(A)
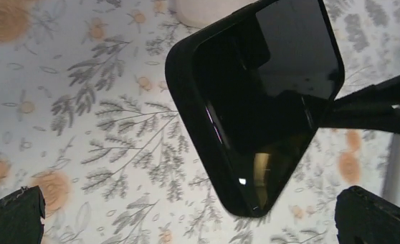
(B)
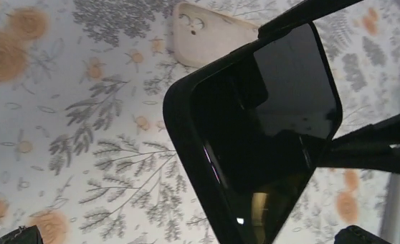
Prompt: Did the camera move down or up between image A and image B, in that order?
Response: up

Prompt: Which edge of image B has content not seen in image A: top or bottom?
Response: top

